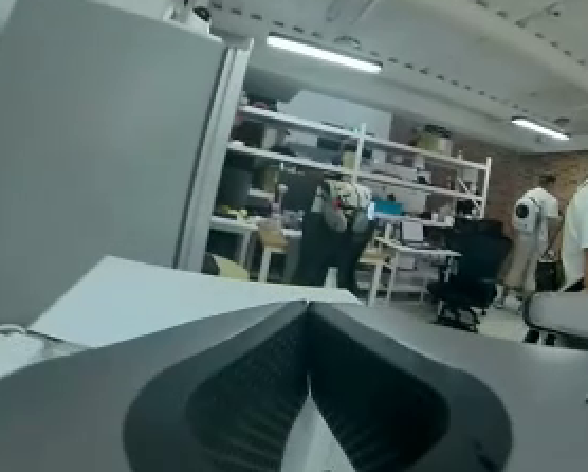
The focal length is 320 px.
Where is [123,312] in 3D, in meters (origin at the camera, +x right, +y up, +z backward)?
(-0.199, -0.098, -0.369)

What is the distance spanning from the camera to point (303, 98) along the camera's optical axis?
3.780m

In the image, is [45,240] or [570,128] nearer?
[45,240]

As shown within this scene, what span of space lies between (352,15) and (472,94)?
7.074 ft

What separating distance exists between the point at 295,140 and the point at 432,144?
1.688 m

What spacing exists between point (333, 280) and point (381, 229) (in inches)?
63.57

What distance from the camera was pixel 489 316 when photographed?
3459mm

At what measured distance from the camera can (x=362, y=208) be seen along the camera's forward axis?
203.7 centimetres

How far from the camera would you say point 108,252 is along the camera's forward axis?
0.649 m

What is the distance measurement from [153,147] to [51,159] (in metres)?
0.213

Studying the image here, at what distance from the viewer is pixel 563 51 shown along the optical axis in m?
2.110

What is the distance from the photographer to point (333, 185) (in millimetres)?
2022

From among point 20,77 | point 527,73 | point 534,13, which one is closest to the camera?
point 20,77

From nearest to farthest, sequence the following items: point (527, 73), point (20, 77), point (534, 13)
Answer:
1. point (20, 77)
2. point (534, 13)
3. point (527, 73)

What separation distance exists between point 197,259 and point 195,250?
20 mm

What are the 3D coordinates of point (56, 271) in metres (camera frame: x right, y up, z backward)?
(-0.497, -0.102, -0.615)

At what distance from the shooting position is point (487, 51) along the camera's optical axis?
2.537 metres

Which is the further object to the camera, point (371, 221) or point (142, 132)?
point (371, 221)

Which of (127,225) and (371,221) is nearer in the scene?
(127,225)

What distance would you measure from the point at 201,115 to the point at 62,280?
1.534ft

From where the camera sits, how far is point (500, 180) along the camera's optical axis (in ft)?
14.136

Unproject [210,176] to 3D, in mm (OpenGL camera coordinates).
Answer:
(-182, 122, -674)

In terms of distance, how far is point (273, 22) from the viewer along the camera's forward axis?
2.938 meters
